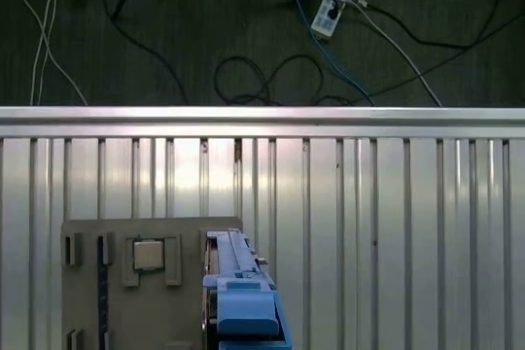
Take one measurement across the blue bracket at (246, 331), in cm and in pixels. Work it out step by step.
Actual size ≈ 2.1 cm
Edge pixels: (219, 334), (287, 327)
Size in the image = sqrt((287 - 219)^2 + (334 - 327)^2) = 68 px
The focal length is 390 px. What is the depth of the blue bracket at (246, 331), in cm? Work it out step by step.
Depth = focal length * actual size / size in the image = 390 * 2.1 / 68 = 12.0 cm
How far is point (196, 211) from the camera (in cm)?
44.9
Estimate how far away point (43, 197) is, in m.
0.45
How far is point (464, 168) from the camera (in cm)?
45.4
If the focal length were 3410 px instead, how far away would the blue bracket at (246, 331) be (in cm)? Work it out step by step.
Depth = focal length * actual size / size in the image = 3410 * 2.1 / 68 = 105.3 cm
